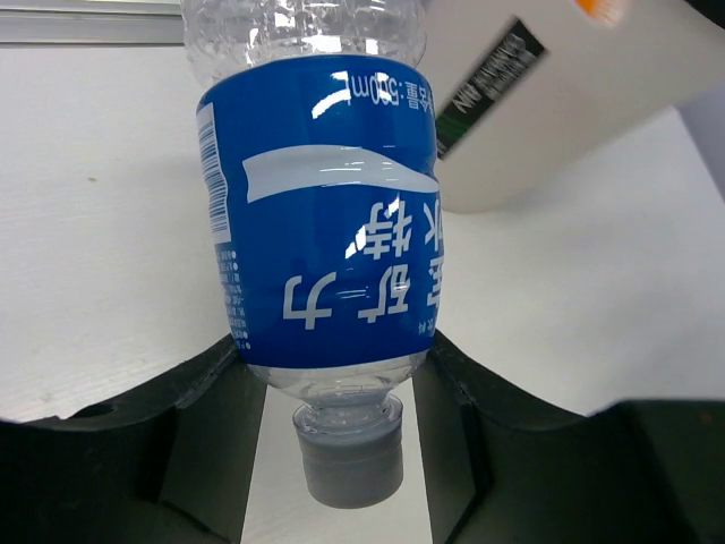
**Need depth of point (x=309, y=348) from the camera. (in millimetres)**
98 millimetres, roughly.

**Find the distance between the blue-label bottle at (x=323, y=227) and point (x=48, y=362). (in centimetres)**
I get 24.8 centimetres.

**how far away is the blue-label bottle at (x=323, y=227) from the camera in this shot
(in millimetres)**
Around 93 millimetres.

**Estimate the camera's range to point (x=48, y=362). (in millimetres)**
Looks like 257 millimetres.

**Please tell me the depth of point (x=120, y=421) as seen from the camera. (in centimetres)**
The depth is 6.6 centimetres.

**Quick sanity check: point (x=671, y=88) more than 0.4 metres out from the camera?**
No

